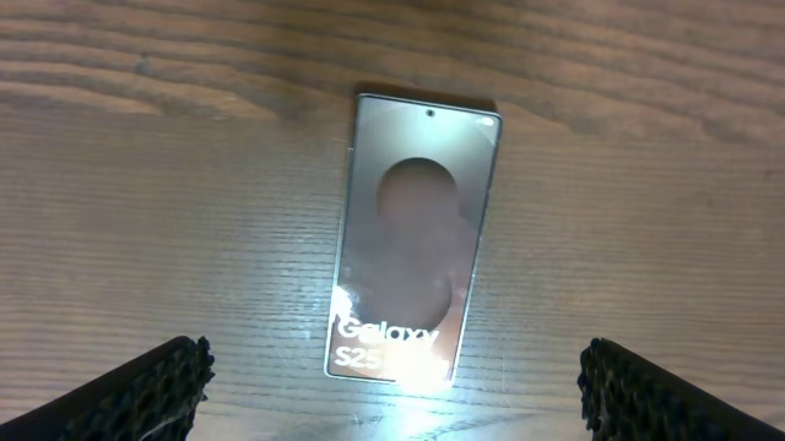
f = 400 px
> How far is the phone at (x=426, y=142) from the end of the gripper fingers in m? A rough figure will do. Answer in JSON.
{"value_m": 0.14}
